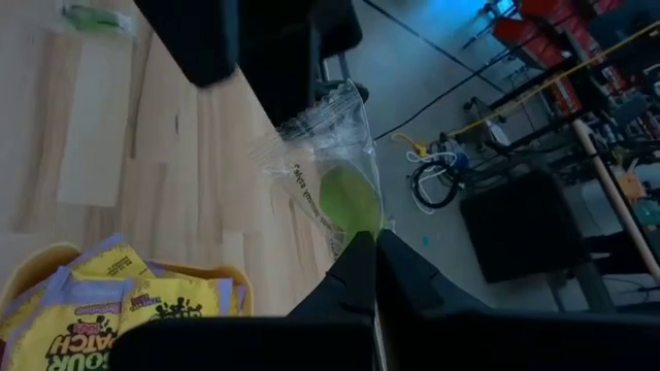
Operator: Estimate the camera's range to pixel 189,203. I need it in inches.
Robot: 13.2 inches.
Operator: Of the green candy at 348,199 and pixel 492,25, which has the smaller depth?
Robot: The green candy at 348,199.
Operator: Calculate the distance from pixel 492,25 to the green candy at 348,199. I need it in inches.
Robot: 190.6 inches.
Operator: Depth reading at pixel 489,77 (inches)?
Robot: 158.8 inches.
